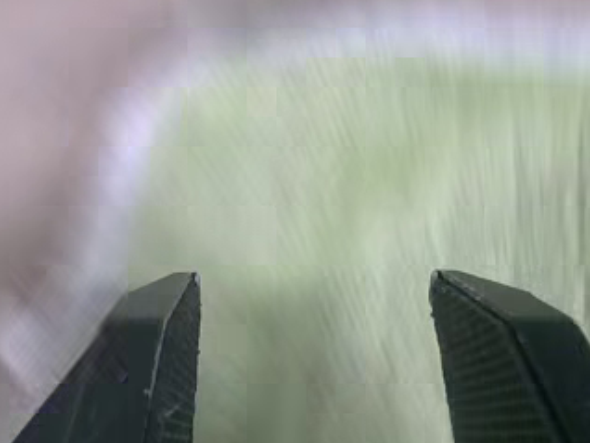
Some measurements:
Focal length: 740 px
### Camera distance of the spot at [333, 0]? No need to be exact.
9 inches

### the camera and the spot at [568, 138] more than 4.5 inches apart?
yes

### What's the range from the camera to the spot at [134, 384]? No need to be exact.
3 inches

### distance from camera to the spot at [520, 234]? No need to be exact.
8 inches

